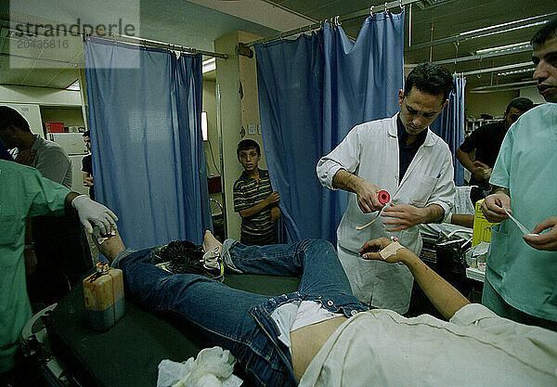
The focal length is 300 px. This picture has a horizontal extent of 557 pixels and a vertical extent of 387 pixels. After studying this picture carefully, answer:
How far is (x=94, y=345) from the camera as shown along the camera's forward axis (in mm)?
973

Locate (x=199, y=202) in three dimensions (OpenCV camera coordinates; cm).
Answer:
(-68, 8, 255)

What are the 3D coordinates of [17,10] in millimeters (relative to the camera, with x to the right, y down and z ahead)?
(-1921, -1344, 2189)

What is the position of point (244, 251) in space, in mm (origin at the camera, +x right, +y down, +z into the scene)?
(-175, 297, 1535)

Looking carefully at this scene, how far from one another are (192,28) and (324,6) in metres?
1.19

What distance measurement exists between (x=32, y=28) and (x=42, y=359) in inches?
102

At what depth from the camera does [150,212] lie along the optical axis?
230 centimetres

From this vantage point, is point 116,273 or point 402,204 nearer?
point 116,273

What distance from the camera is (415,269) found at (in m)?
1.05

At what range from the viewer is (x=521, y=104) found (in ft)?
7.31

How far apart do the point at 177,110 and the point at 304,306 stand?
1.95m

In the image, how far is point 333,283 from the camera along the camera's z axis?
1180 millimetres

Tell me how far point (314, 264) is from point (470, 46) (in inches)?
172

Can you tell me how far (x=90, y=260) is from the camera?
2.02 metres

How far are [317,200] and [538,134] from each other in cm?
133

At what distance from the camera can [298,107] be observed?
2.14m

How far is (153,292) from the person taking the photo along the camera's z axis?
1.16 metres

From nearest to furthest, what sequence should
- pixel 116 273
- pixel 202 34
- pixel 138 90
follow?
pixel 116 273 → pixel 138 90 → pixel 202 34

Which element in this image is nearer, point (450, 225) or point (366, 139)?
point (366, 139)

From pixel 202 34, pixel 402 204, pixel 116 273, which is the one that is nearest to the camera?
pixel 116 273

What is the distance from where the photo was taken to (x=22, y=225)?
1.12 meters

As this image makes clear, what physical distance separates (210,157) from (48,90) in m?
3.76

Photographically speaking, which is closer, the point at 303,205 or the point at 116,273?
the point at 116,273
